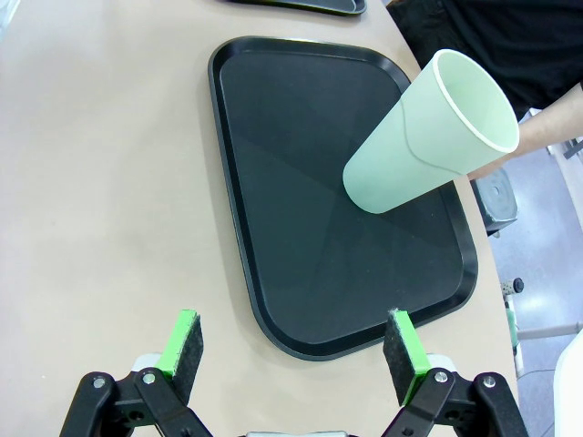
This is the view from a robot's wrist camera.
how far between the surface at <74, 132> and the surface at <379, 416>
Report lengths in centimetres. 39.6 centimetres
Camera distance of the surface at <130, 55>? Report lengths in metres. 0.297 metres
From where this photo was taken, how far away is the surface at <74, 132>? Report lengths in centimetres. 25.6 centimetres
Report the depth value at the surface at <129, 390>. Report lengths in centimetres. 8.2 centimetres
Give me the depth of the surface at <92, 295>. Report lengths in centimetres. 22.6 centimetres
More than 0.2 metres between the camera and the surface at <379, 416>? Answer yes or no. yes
